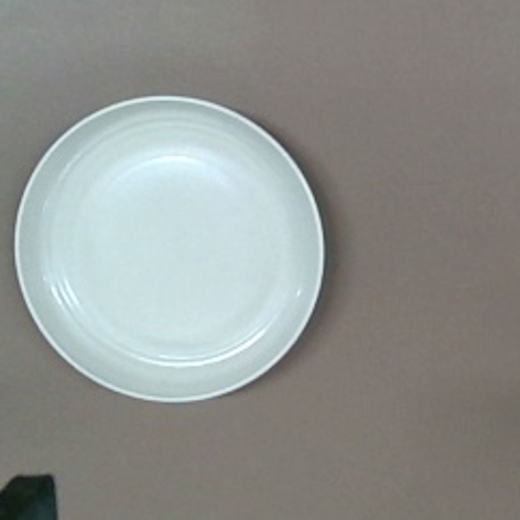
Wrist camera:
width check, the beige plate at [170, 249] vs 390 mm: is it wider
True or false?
False
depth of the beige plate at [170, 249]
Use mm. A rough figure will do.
549 mm
